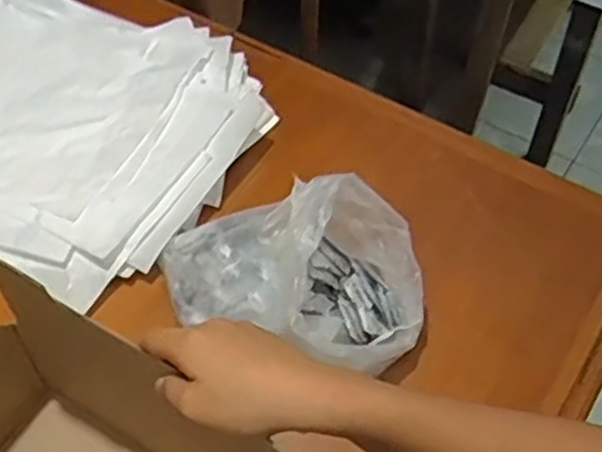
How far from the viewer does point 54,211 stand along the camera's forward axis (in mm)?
708

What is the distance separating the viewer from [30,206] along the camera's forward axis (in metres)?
0.716

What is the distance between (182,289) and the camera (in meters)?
0.644

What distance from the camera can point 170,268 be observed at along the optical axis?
665 millimetres

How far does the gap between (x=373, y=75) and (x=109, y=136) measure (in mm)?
1292

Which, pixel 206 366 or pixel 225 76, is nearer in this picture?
pixel 206 366

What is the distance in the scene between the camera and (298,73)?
0.870 metres

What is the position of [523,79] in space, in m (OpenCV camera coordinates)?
(0.469, -0.306, 1.600)

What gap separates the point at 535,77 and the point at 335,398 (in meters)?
1.342

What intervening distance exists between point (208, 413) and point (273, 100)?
1.665 ft

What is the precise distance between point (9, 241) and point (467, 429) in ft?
1.560

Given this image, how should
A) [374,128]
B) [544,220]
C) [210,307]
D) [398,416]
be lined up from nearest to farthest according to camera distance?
[398,416], [210,307], [544,220], [374,128]

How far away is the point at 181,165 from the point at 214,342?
357mm

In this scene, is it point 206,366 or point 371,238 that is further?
point 371,238

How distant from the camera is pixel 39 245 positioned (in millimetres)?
693

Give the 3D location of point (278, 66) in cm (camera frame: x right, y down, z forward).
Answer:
(-2.6, -18.2, 87.2)

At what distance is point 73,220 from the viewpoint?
70.3cm

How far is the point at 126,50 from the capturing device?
84.3 centimetres

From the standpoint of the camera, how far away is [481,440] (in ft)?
1.296

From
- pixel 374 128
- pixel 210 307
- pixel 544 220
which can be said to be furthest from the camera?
pixel 374 128

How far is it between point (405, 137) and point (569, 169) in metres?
1.039

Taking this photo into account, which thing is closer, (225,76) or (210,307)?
(210,307)

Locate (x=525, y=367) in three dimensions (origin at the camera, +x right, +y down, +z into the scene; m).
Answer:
(0.199, 0.126, 0.657)
